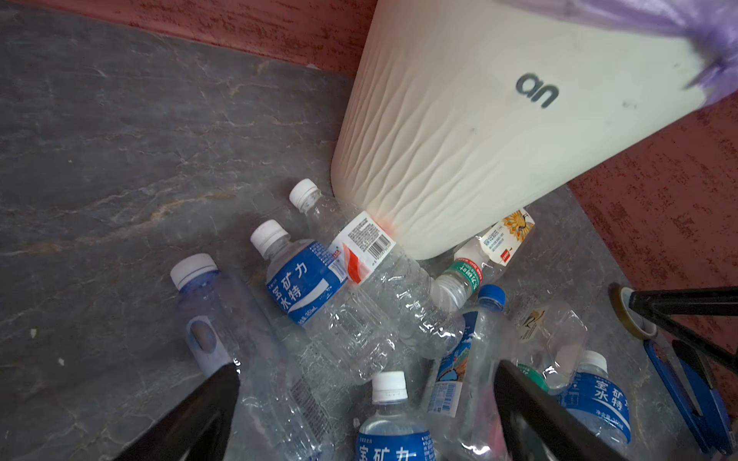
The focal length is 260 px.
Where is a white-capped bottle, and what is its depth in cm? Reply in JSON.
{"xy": [342, 319], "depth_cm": 22.3}
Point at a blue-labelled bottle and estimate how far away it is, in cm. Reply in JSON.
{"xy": [393, 437], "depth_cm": 19.5}
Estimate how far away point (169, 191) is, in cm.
27.2
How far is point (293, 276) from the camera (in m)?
0.221
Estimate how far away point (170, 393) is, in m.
0.204
